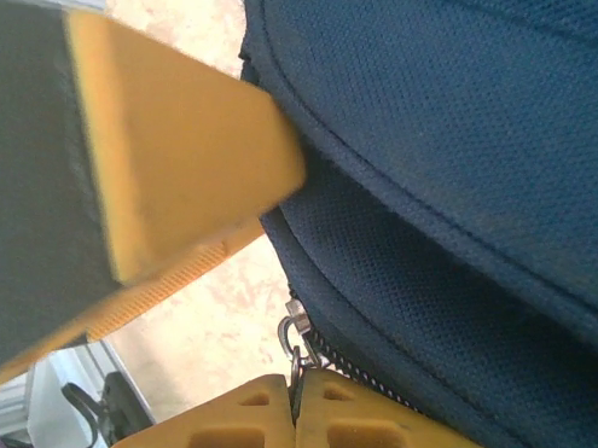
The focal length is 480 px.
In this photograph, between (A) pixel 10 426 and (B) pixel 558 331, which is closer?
(B) pixel 558 331

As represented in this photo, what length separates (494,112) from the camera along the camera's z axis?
0.06m

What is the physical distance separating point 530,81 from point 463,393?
43mm

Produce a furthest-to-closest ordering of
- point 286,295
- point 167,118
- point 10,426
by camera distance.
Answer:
point 10,426 > point 286,295 > point 167,118

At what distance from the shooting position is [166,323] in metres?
0.37

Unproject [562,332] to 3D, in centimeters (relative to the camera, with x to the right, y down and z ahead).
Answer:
(3.4, 1.4, 6.1)

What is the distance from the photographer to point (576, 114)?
56 mm

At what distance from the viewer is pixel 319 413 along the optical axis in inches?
2.90

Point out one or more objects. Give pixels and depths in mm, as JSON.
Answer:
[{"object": "blurred orange block", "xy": [178, 143], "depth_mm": 62}, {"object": "bag", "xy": [493, 118], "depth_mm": 61}]

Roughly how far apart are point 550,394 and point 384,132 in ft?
0.14

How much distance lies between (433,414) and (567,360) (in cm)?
2.2

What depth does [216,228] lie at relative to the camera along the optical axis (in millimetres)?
64

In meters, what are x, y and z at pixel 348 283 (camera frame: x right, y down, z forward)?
(0.008, 0.010, 0.080)

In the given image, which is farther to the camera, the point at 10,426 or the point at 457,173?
the point at 10,426

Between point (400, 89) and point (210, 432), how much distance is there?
0.190ft

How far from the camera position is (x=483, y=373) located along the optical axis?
0.07 meters

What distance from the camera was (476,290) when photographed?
0.07m

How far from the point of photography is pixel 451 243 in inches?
2.51
